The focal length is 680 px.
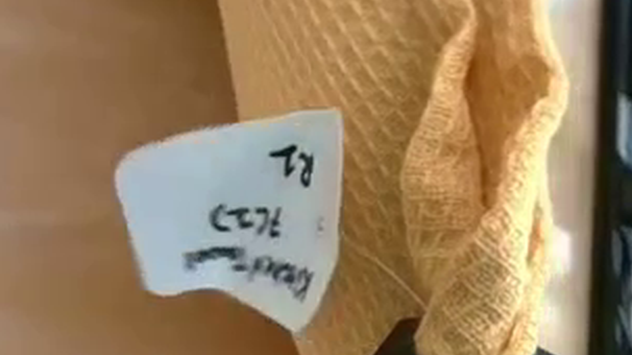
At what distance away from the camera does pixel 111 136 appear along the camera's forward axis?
204 millimetres

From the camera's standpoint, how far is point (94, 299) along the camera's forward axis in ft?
0.65

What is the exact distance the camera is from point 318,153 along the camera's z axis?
4.48 inches

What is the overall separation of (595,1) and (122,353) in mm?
517

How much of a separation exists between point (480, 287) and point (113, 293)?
5.63 inches

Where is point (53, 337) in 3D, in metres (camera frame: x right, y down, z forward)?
(-0.071, 0.044, 0.187)

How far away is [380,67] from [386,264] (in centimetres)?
3.3

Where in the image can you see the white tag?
(232, 226)

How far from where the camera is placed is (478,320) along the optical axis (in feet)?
0.27

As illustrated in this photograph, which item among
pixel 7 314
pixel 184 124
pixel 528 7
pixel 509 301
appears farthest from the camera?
pixel 184 124

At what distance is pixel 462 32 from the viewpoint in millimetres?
108

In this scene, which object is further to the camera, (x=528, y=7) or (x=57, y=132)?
(x=57, y=132)

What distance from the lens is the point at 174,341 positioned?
0.22 meters

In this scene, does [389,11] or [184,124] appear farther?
[184,124]

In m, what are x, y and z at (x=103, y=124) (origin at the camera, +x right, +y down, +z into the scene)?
(-0.060, -0.015, 0.202)

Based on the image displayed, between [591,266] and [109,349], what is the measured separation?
1.539ft

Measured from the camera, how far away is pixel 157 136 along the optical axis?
21.6cm

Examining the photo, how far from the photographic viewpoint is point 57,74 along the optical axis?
0.629ft
